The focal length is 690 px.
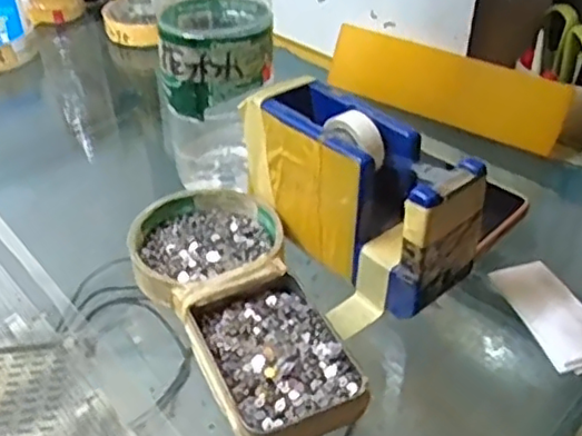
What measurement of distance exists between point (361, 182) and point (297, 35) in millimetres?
333

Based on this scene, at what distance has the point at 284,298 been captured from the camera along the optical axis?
1.162 feet

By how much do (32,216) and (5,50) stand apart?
223 mm

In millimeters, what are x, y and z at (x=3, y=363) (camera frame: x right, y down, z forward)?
(-139, 70, 332)

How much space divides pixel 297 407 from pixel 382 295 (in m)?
0.083

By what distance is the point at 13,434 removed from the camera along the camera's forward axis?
0.299 metres

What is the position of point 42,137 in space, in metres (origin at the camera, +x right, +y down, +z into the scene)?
(-0.277, -0.090, 0.766)

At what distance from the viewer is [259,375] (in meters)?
0.311

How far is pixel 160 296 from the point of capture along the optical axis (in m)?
0.354

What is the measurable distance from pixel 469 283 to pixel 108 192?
422 millimetres

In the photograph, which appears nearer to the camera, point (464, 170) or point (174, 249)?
point (464, 170)

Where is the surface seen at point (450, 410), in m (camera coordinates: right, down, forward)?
(0.161, 0.195, 0.690)

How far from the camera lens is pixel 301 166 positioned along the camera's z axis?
36.0 cm

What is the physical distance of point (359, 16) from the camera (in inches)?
22.23

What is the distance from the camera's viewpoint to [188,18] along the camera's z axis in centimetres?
41.7

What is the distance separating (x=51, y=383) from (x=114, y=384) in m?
0.205

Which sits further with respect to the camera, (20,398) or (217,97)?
(217,97)

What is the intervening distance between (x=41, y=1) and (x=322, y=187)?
1.488ft

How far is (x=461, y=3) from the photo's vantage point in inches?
19.02

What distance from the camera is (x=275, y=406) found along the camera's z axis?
11.78 inches

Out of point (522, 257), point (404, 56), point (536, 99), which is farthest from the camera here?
point (522, 257)

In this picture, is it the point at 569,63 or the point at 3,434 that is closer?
the point at 3,434

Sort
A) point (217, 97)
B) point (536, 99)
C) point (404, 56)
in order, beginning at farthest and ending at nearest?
point (404, 56)
point (536, 99)
point (217, 97)
